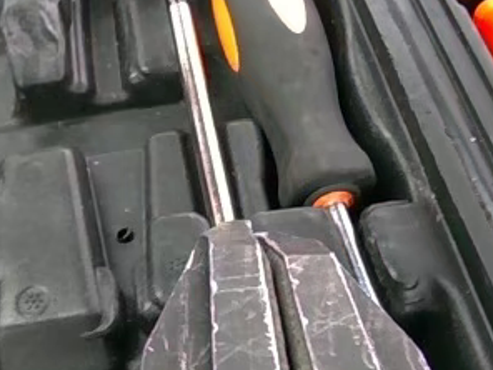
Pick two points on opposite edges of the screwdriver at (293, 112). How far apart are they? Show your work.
Physical size ~ 1.8 cm
Edges: (260, 124), (337, 97)
Size in the image = sqrt((337 - 260)**2 + (124 - 97)**2) = 82 px
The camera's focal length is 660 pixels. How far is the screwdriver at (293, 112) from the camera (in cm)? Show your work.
Depth = focal length * physical size / size in the image = 660 * 1.8 / 82 = 14.5 cm
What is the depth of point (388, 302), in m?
0.12
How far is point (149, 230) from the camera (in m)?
0.13
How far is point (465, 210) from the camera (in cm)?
11.9
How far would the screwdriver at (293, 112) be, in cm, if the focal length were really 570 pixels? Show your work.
Depth = focal length * physical size / size in the image = 570 * 1.8 / 82 = 12.5 cm
